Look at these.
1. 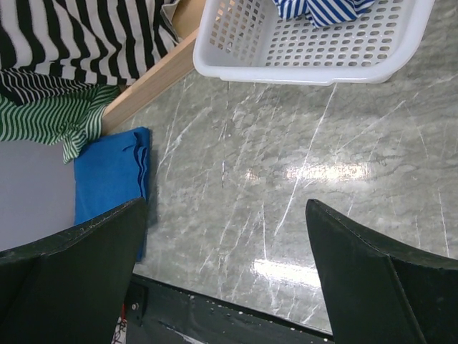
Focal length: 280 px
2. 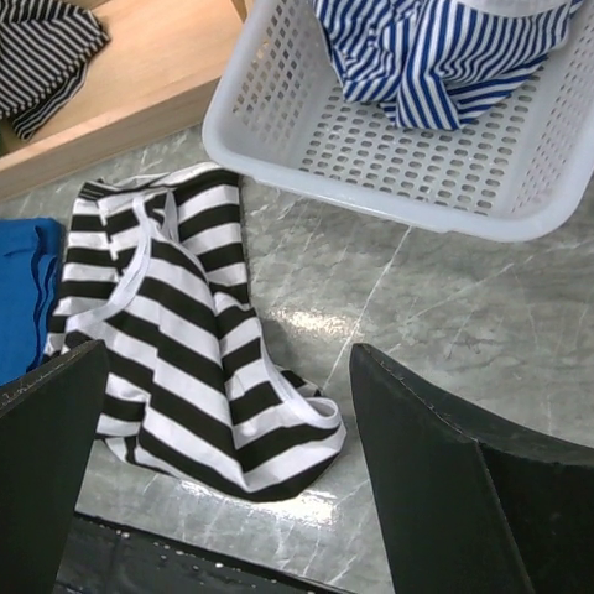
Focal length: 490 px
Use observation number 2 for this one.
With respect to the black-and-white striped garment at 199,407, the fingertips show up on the right side of the frame.
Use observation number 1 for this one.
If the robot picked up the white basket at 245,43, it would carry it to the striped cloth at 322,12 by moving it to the right in the frame.
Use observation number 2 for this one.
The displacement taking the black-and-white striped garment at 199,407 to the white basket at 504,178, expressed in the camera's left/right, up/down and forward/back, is 9.6 inches right, 7.2 inches up and 0.0 inches back.
